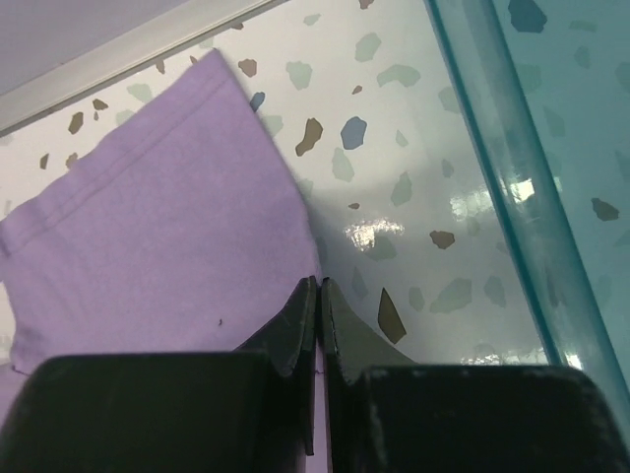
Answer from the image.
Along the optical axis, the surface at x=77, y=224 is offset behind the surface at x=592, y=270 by 5.5 centimeters.
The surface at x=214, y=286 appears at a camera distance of 20.4 centimeters.
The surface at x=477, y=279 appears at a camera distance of 17.8 centimeters.
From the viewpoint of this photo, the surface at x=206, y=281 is 20.5 centimeters away.
